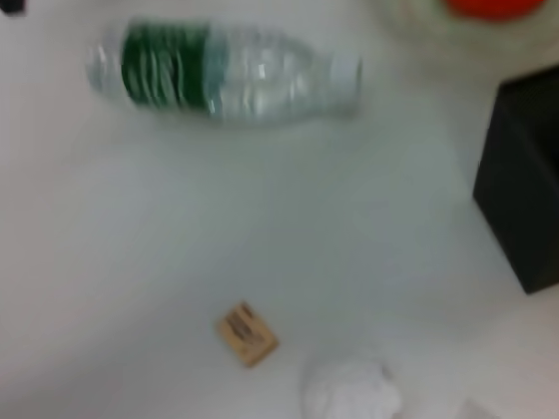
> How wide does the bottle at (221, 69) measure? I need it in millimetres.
71 mm
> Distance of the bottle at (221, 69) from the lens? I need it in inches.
16.5 in
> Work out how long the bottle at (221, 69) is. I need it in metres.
0.198 m
